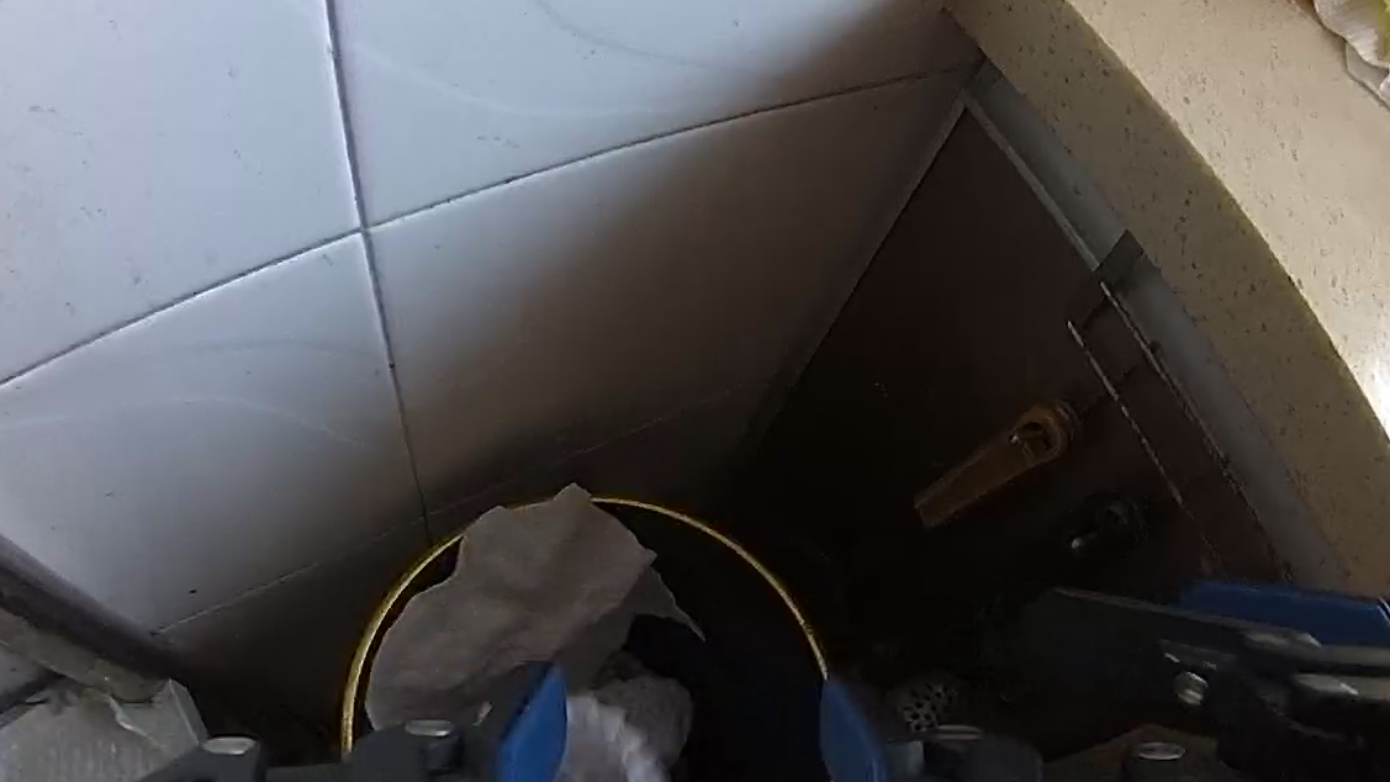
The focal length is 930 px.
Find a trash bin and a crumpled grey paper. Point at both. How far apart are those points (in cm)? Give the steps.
Trash bin: pixel (787, 605), depth: about 44.0 cm
Crumpled grey paper: pixel (528, 605), depth: about 44.5 cm
Offset across the image: about 12.6 cm
Depth offset = 44.5 - 44.0 = 0.5 cm
Distance = sqrt(offset across the image^2 + depth offset^2) = sqrt(12.6^2 + 0.5^2) = 12.6 cm
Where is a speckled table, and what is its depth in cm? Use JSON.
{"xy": [1293, 136], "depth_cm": 24.9}
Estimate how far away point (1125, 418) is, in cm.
31.3
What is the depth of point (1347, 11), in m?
0.29
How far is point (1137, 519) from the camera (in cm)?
32.0
